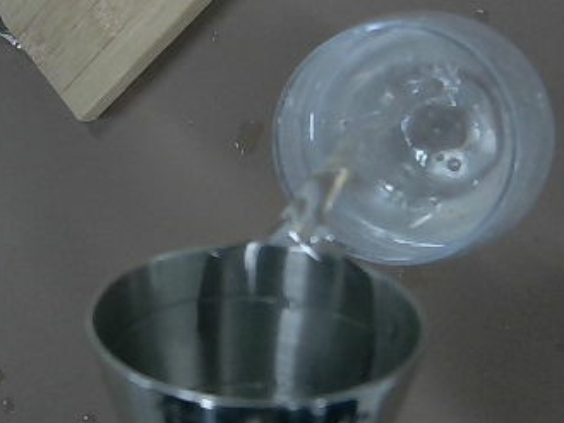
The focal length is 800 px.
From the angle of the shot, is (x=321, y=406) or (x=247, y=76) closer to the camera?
(x=321, y=406)

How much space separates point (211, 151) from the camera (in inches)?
17.12

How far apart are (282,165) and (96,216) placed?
0.882ft

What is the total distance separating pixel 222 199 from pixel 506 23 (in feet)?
0.554

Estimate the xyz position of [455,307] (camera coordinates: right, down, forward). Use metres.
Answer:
(0.083, 0.046, 0.406)

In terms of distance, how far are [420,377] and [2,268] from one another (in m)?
0.259

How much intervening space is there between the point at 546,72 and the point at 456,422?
17.4 cm

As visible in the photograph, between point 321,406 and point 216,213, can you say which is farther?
point 216,213

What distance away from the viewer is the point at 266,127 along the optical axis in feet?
1.388

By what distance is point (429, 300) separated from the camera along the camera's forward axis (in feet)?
1.343

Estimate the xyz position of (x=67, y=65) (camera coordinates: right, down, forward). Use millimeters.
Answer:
(-121, -82, 437)

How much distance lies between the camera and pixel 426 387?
41.7 cm

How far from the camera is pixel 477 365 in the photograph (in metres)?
0.407

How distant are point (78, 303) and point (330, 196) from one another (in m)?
0.295

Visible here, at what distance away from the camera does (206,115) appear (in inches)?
17.02

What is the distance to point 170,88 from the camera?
0.437m

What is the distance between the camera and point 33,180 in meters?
0.474

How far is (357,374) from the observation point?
243mm

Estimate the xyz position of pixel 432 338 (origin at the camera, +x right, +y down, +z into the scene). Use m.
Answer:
(0.073, 0.062, 0.412)
